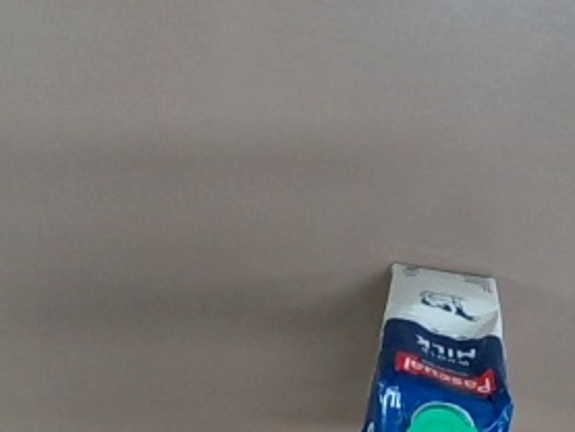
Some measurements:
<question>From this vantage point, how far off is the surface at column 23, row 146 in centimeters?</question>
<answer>60.7 centimetres</answer>
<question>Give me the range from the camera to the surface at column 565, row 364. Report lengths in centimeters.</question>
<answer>58.0 centimetres</answer>
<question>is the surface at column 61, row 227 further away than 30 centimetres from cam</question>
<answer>yep</answer>
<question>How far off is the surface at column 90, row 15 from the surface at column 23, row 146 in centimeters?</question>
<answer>10.8 centimetres</answer>
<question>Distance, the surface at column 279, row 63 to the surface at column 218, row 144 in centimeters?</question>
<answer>7.2 centimetres</answer>
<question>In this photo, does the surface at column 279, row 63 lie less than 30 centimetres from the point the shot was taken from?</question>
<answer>nope</answer>
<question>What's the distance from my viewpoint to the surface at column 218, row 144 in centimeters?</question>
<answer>58.6 centimetres</answer>
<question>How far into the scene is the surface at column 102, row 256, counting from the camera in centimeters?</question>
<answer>61.6 centimetres</answer>
